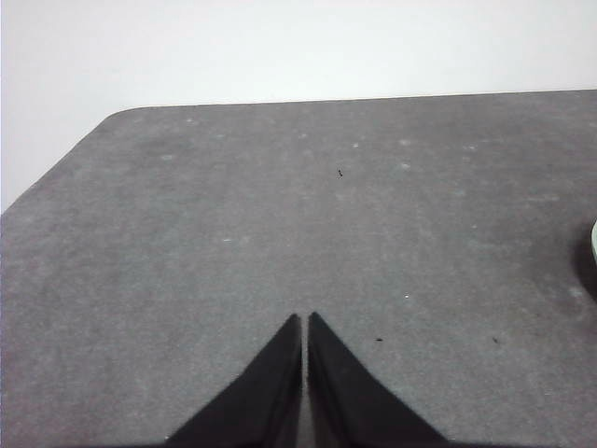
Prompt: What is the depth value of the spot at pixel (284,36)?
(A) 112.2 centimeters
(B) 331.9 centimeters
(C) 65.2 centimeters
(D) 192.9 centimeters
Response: C

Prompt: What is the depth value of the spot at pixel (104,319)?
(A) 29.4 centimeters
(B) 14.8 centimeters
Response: A

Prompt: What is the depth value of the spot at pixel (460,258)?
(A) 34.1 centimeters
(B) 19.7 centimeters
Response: A

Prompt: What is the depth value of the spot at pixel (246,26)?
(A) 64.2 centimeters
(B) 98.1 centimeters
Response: A

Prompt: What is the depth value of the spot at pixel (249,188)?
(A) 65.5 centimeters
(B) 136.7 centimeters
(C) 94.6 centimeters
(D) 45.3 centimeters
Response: D

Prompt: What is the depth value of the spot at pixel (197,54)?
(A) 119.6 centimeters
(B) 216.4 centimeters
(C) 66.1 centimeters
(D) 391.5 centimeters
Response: C

